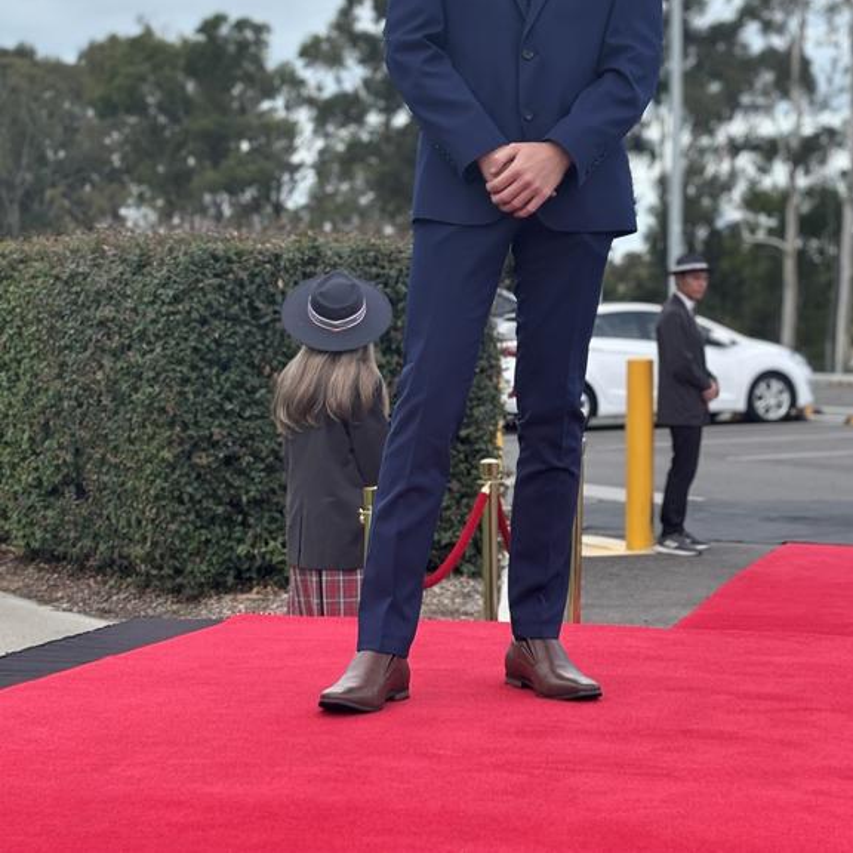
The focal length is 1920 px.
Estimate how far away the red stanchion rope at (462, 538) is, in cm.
641.0
